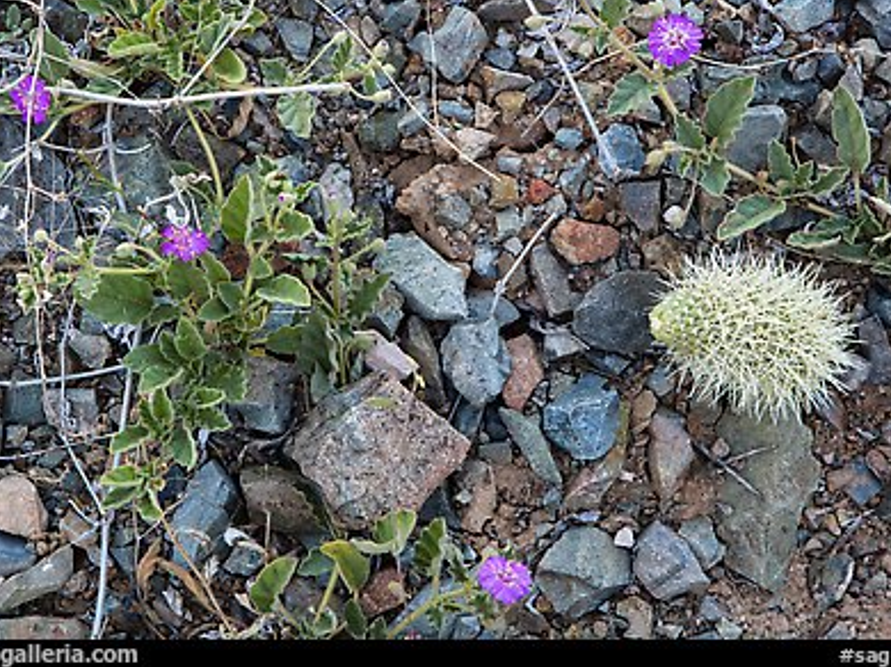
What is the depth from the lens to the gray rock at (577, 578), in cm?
299.9
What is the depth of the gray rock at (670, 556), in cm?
300.4
